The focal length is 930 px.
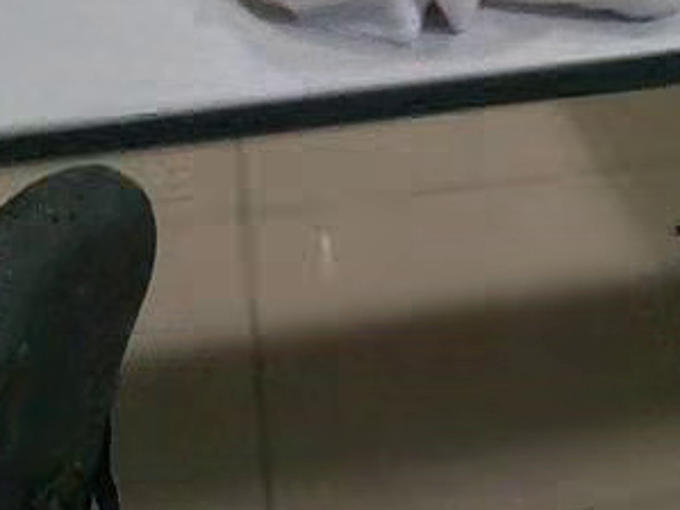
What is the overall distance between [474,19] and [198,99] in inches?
4.09

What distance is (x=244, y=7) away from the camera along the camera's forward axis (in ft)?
1.122

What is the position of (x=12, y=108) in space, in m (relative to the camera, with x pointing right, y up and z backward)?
(-0.109, 0.049, -0.302)

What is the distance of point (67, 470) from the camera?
7.5 cm

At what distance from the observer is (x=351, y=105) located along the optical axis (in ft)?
0.966

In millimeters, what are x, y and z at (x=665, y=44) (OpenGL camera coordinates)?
(112, 72, -309)

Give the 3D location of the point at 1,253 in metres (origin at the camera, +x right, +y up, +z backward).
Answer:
(-0.028, 0.000, -0.075)

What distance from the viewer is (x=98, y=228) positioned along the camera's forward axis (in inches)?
3.35

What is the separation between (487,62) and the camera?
11.88 inches

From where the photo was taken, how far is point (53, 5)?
1.168 feet

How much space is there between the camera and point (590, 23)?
0.322 meters

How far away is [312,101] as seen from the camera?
0.962 ft

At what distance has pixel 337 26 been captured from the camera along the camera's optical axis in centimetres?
32.5
